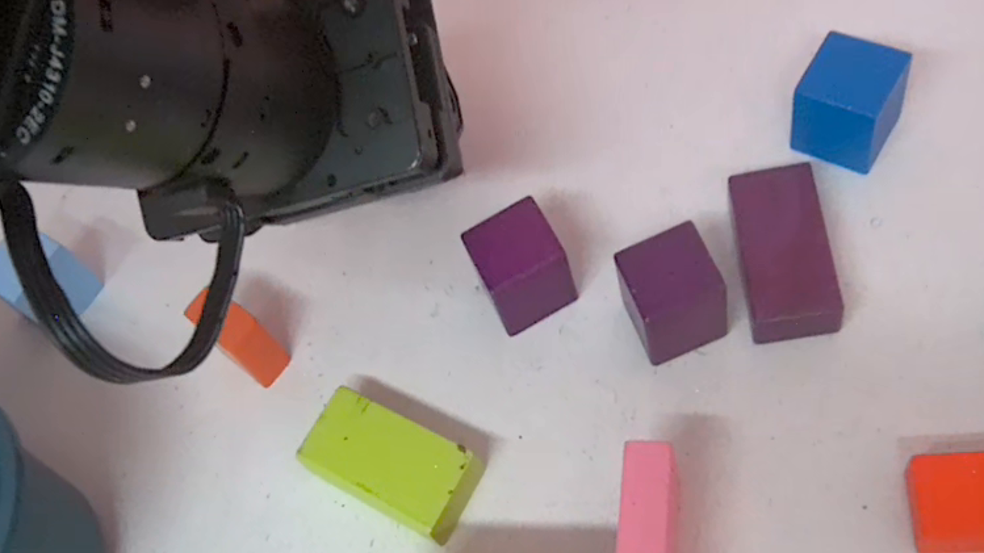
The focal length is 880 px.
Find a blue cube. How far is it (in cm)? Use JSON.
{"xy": [851, 88], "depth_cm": 31.1}
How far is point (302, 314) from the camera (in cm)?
36.4
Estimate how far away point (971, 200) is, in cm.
31.6
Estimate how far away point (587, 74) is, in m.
0.385
